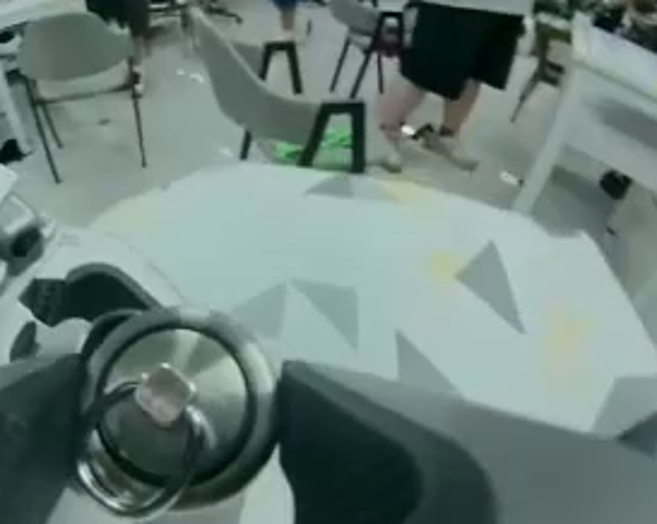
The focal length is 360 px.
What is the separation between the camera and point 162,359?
3.66 inches

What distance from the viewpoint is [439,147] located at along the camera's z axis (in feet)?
6.42

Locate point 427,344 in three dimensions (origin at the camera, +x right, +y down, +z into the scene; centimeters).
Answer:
(7.9, 6.6, 30.8)

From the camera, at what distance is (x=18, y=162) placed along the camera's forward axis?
1.30 meters

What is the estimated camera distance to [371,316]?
31.6cm

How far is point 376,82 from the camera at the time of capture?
2.48 metres

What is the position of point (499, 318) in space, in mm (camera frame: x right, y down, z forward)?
(151, 52, 337)

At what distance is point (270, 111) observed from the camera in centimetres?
76.0

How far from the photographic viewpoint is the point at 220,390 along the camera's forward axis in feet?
0.31

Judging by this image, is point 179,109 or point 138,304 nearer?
point 138,304

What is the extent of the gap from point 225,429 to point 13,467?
0.05 meters

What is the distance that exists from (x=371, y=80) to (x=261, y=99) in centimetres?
203.6

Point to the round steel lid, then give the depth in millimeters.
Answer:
(169, 405), 85 millimeters

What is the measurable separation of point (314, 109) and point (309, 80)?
193.5 cm

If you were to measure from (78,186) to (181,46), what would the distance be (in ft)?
6.85

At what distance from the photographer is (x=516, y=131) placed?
2288mm

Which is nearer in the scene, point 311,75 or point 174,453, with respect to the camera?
point 174,453
